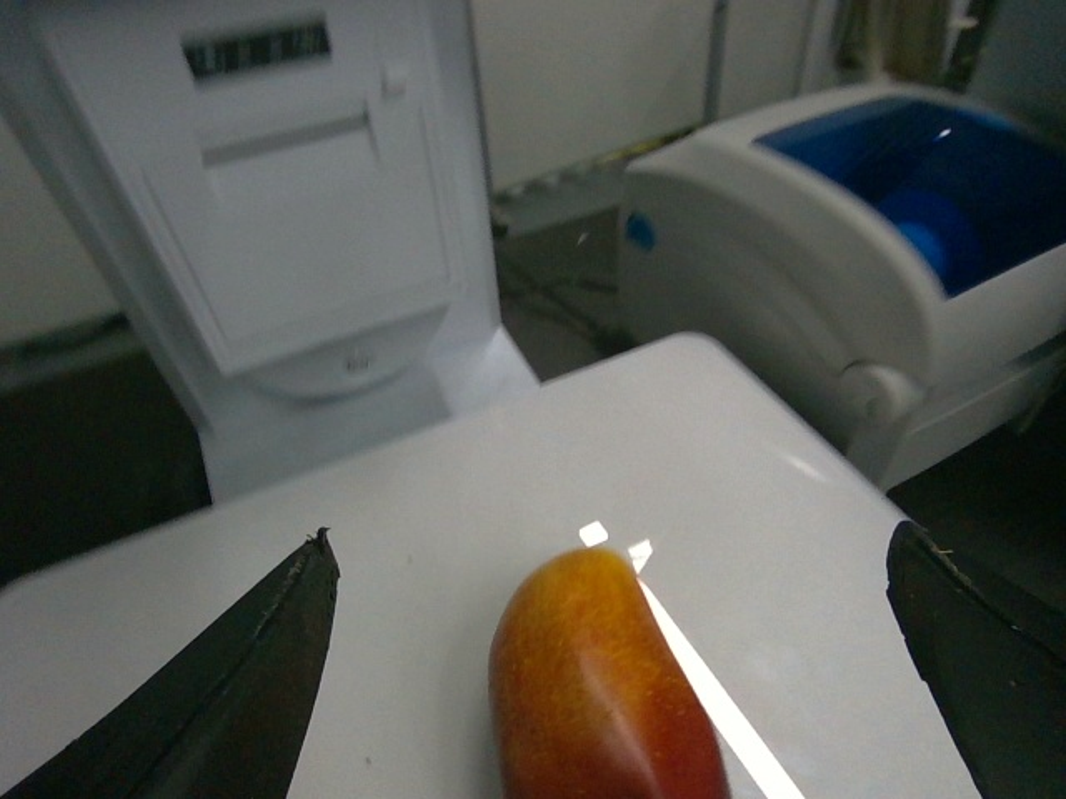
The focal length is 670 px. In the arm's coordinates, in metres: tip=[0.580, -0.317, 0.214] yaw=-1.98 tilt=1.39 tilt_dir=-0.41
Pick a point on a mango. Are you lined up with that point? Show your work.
Mango: pixel (597, 711)
Where the gripper would land if lowered vertically: (603, 787)
Gap right in the picture ≈ 0.000 m
Gap up in the picture ≈ 0.017 m
Picture right, in the arm's axes = (cos(yaw), sin(yaw)) = (cos(-1.98), sin(-1.98)) = (-0.398, -0.917)
Picture up, in the arm's axes = (-sin(yaw), cos(yaw)) = (0.917, -0.398)
Move = gap right × picture right + gap up × picture up = 0.000 × (-0.398, -0.917) + 0.017 × (0.917, -0.398) = (0.016, -0.007) m
Target = tip + move = (0.580, -0.317) + (0.016, -0.007) = (0.596, -0.324) m
Length of the move = √(0.016² + (-0.007)²) = 0.017 m
Lined up (within 0.02 m)? 0.017 < 0.02, so yes
